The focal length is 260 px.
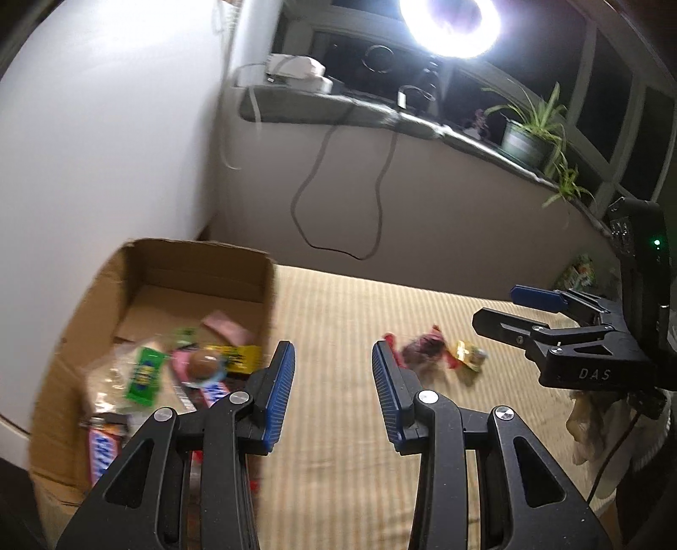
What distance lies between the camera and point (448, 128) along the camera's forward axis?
500 mm

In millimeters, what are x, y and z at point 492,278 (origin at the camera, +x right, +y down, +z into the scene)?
(511, -6, 729)

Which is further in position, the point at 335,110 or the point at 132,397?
the point at 335,110

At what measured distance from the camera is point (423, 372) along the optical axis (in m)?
0.250

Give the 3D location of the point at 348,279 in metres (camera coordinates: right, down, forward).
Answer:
(0.017, -0.001, 0.328)

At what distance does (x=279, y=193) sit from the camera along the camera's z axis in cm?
55.7

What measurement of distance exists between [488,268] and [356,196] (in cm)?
47.2

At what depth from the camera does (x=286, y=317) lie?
0.265 m

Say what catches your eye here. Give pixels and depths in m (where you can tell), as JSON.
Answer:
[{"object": "potted plant", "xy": [528, 135], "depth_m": 0.463}, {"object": "cardboard box", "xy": [198, 262], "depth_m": 0.236}, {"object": "green packet", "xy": [146, 374], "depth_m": 0.139}, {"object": "bright ring lamp", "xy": [447, 30]}, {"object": "white wall", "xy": [105, 148]}, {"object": "pink packet", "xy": [226, 325], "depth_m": 0.228}]

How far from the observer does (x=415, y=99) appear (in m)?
0.506

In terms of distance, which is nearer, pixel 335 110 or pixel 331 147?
pixel 335 110

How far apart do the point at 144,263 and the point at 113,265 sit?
0.042 meters

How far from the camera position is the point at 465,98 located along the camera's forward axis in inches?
36.60

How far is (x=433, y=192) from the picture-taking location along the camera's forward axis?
0.556m

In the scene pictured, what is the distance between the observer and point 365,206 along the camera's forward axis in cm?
58.3

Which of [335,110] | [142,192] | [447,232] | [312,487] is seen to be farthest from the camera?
[447,232]

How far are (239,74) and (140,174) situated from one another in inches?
14.06

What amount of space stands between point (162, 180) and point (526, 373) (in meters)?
0.613
